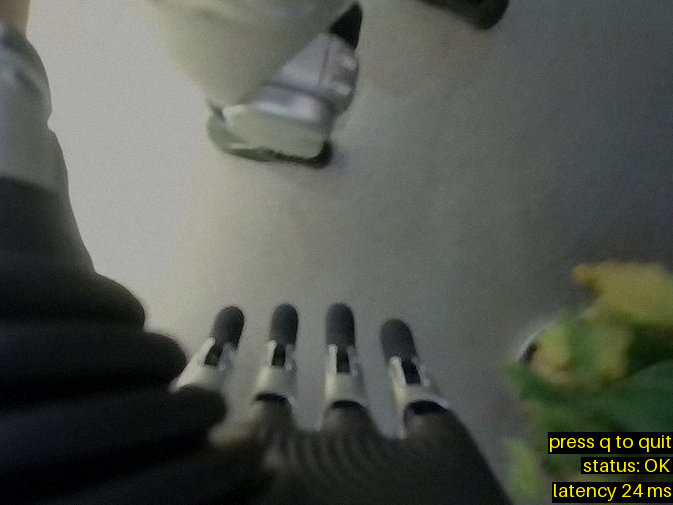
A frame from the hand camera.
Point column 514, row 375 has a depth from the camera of 503 millimetres.
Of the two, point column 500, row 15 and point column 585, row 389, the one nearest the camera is point column 585, row 389.
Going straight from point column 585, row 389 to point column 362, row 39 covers 533 millimetres.
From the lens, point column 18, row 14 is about 386 millimetres away.
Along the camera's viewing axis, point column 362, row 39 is 587 millimetres out.
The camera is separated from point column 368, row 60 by 591 millimetres.
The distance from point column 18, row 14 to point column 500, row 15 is 613 millimetres.
